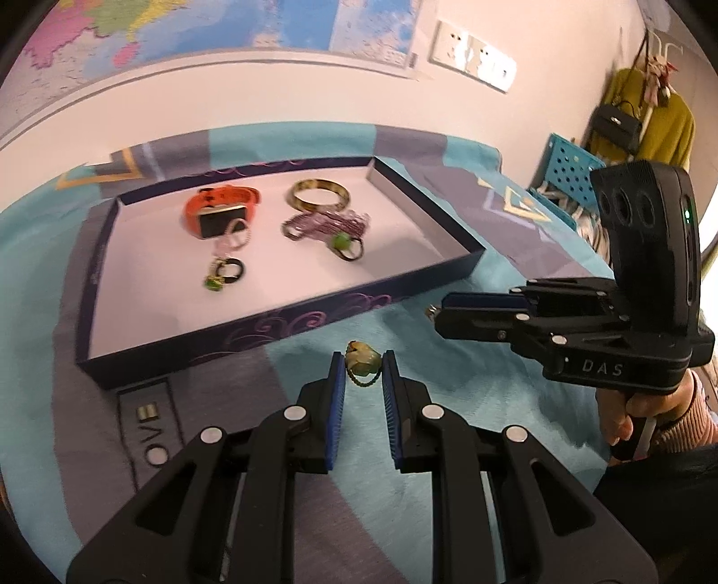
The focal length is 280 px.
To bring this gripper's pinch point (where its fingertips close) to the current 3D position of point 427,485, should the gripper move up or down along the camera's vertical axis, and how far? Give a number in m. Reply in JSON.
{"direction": "down", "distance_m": 0.067}

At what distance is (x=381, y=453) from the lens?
0.12 meters

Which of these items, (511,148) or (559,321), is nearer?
(559,321)

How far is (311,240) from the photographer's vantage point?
0.22m

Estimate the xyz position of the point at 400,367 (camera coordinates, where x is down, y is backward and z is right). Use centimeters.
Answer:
(4.7, -16.3, 2.3)

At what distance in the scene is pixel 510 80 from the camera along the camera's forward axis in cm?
42.3

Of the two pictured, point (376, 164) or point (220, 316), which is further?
point (376, 164)

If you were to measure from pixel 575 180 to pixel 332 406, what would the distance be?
95.5 cm

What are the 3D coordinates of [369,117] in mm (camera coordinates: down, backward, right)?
(-279, -386, 14)

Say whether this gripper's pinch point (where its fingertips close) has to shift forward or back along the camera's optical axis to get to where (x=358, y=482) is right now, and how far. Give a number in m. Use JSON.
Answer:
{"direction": "back", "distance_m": 0.018}

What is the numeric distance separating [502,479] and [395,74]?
49.2 cm

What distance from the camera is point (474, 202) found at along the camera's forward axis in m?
0.35

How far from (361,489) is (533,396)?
0.450 feet

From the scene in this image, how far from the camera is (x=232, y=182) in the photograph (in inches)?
9.51

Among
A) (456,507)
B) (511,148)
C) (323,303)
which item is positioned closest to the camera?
(456,507)

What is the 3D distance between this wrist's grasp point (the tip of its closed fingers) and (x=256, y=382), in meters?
0.06

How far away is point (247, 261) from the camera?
0.19m

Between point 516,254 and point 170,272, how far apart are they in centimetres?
34.5

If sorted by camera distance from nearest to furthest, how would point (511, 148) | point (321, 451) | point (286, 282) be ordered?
point (321, 451)
point (286, 282)
point (511, 148)

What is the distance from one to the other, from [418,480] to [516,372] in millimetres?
109

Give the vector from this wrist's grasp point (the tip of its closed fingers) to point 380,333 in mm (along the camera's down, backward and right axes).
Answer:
(-7, -47, 12)

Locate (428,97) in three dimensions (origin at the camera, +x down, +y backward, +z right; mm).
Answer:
(-346, -399, 120)

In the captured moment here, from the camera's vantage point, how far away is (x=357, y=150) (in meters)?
0.40

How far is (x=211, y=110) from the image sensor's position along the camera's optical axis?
10.34 inches

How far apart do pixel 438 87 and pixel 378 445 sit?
536 mm

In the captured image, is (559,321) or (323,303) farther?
(323,303)

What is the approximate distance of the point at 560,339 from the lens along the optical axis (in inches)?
3.69
